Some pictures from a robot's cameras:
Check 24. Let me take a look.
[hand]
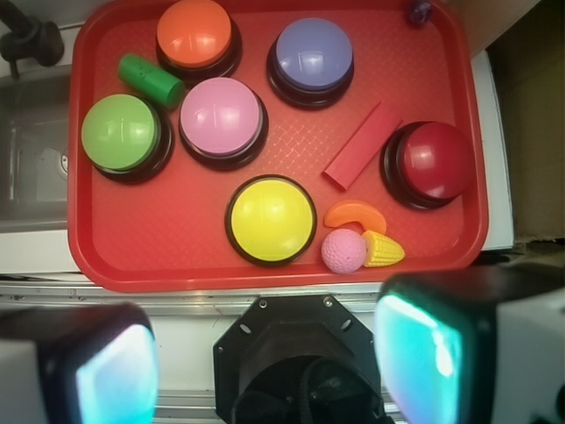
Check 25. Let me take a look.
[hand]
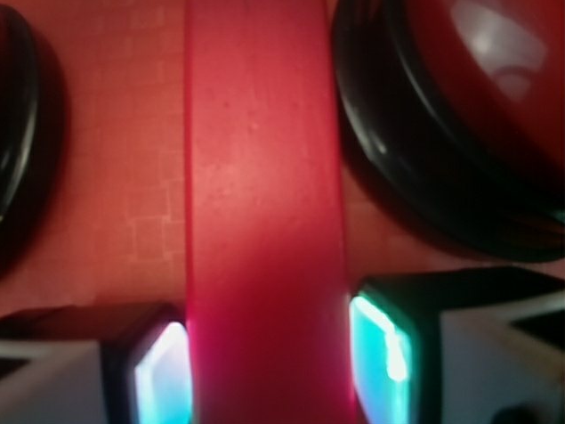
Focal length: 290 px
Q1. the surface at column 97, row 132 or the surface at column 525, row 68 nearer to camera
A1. The surface at column 525, row 68.

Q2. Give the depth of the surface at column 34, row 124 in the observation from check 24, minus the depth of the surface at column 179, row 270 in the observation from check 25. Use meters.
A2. 0.216 m.

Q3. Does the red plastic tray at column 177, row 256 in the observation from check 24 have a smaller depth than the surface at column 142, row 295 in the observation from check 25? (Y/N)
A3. N.

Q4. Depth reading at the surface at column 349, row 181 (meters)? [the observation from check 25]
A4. 0.067 m.

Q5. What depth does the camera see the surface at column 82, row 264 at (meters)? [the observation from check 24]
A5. 0.259 m.

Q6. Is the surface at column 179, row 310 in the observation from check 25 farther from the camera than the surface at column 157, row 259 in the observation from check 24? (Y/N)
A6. N.

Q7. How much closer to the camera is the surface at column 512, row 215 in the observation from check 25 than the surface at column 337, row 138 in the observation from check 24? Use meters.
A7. 0.243 m.

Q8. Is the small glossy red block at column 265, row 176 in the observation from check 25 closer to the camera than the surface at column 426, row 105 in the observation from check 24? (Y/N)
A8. Y.

